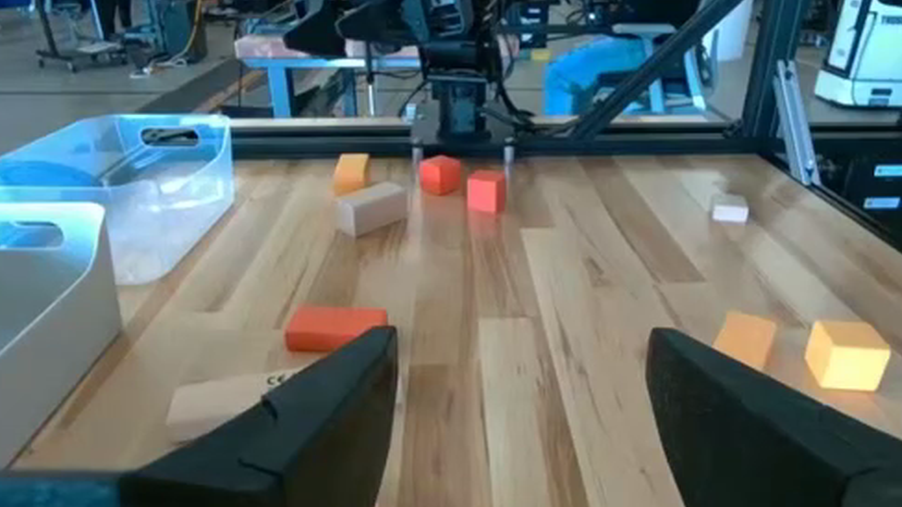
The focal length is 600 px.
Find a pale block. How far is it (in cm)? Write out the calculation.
Location: (374, 208)
Endpoints: (338, 221), (407, 195)
Span in the image = √((407 − 338)² + (221 − 195)²) = 74 px
True span ≈ 6.6 cm
Distance = focal length × true span ÷ span in the image = 600 × 6.6 ÷ 74 = 53.5 cm
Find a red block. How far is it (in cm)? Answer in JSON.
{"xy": [440, 173], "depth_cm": 58.6}
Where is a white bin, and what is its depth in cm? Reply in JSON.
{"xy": [0, 313], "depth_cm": 38.7}
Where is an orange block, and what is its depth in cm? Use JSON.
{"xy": [324, 328], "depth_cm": 36.8}
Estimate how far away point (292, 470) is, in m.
0.060
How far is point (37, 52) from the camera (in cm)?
386.4
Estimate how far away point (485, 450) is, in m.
0.298
